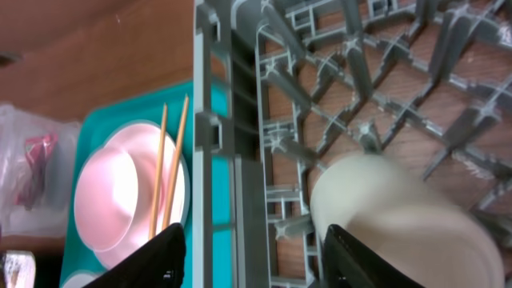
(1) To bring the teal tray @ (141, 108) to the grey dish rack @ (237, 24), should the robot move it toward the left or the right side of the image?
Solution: Right.
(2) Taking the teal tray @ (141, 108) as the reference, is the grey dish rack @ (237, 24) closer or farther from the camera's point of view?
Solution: Closer.
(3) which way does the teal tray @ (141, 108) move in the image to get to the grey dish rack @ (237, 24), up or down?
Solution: Up.
